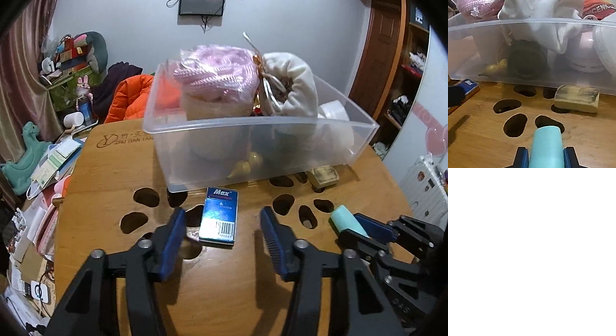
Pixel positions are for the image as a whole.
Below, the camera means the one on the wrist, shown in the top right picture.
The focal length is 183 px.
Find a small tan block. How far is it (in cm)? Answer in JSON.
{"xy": [577, 95], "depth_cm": 16.0}
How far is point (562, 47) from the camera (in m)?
0.146
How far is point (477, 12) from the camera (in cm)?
16.5
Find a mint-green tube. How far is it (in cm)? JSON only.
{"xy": [546, 166], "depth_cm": 10.1}
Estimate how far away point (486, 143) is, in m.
0.146
